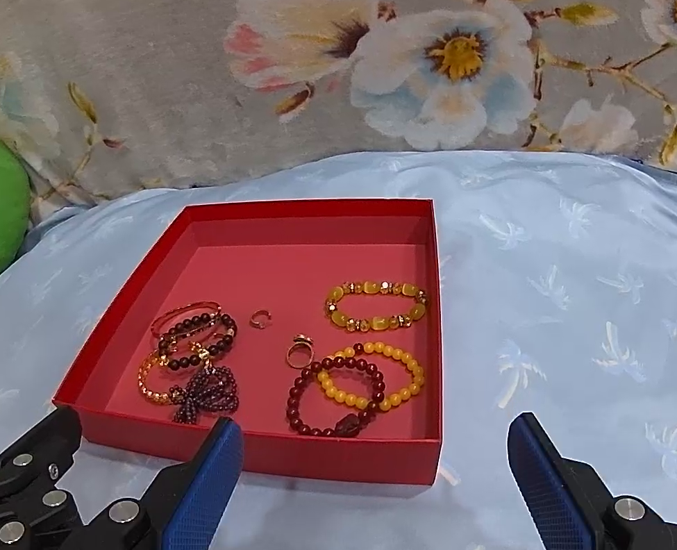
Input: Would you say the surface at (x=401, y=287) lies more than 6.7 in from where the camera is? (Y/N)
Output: Y
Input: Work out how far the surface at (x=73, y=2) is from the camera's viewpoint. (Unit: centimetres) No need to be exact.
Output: 37 cm
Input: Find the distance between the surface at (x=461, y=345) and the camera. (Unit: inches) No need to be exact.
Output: 12 in
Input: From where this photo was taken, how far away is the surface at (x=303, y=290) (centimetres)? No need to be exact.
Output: 36 cm
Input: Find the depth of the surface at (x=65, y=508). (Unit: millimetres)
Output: 77 mm
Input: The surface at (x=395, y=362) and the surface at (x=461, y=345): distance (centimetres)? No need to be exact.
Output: 5 cm
